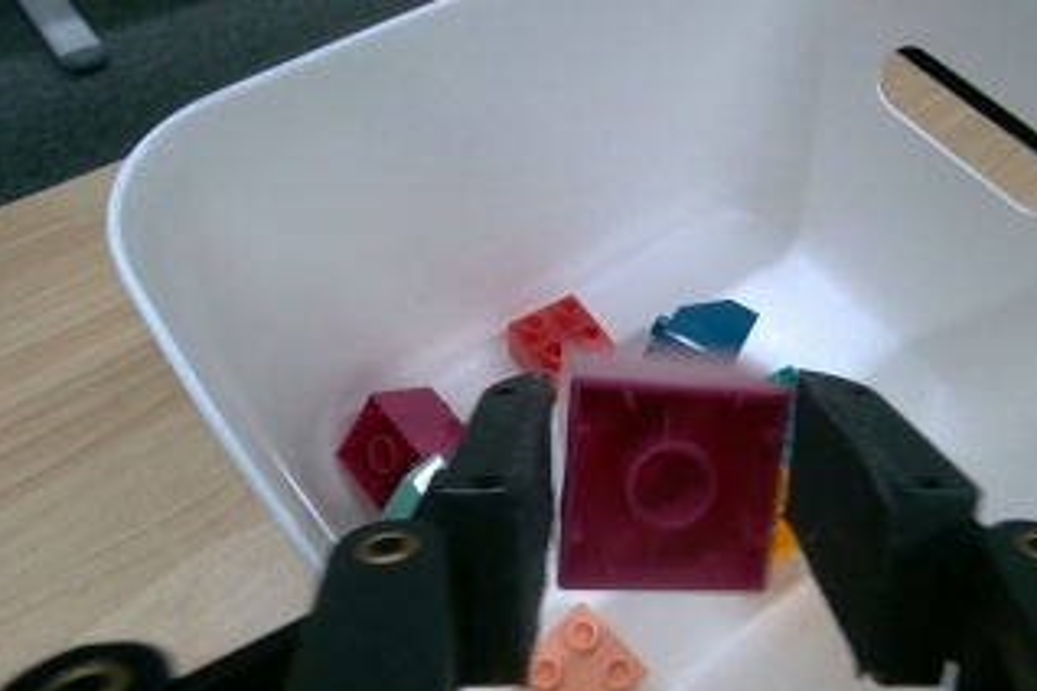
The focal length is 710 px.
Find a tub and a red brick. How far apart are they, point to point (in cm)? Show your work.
Tub: pixel (239, 229), depth ≈ 17.0 cm
Red brick: pixel (559, 337), depth ≈ 27.5 cm
Gap in the image plane ≈ 7.3 cm
Depth gap = 27.5 - 17.0 = 10.5 cm
Distance = sqrt(gap in the image plane^2 + depth gap^2) = sqrt(7.3^2 + 10.5^2) = 12.8 cm
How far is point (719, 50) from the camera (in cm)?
26.1
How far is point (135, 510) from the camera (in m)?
0.250
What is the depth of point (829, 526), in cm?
8.7
